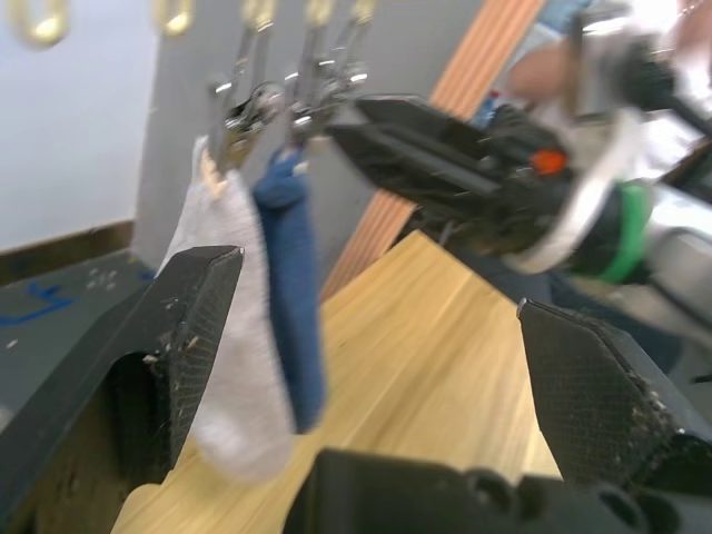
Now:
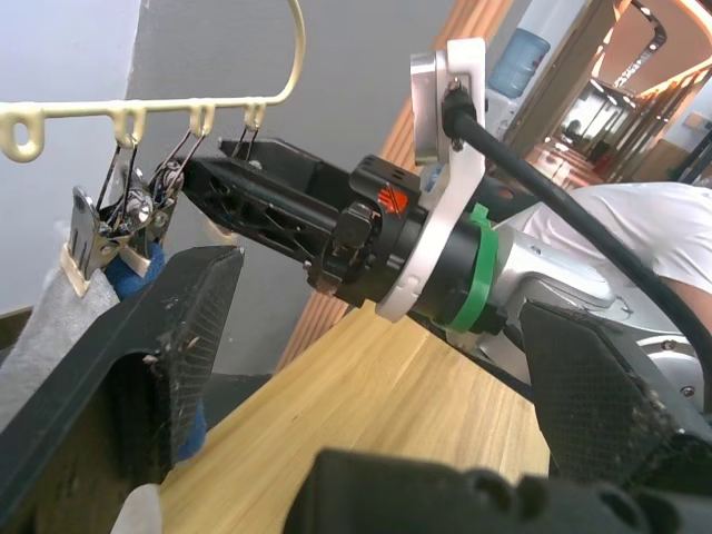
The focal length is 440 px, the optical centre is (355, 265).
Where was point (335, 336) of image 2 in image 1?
[379, 269]
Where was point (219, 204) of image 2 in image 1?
moved
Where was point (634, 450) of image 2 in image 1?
on the gripper
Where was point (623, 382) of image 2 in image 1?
on the gripper
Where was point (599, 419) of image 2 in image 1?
on the gripper
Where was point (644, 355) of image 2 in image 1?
on the gripper
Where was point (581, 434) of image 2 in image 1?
on the gripper
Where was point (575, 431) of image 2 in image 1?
on the gripper
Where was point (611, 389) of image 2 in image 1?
on the gripper
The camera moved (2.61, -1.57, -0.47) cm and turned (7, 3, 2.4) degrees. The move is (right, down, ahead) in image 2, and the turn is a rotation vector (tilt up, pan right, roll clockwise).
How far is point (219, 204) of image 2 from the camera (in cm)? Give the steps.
Match in image 1: it moved, so can't triangulate
Depth ~ 16.0 cm
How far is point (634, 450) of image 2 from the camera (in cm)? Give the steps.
Match in image 1: it moves with the camera, so can't triangulate
Depth ~ 6.7 cm
